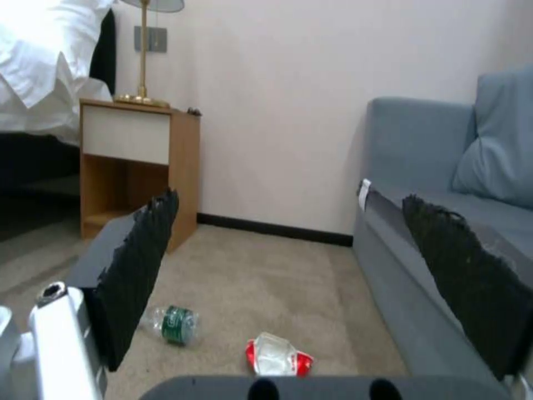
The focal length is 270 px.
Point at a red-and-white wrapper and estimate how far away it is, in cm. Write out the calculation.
Position in the image: (272, 357)
Edge pixels: (246, 348), (309, 370)
Size in the image = sqrt((309 - 246)^2 + (370 - 348)^2) = 67 px
Actual size: about 15.2 cm
Depth = focal length * actual size / size in the image = 270 * 15.2 / 67 = 61.3 cm
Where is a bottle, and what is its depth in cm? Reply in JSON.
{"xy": [175, 324], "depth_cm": 66.4}
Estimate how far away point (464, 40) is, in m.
1.279
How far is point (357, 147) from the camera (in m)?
1.387
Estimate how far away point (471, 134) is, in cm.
115.5
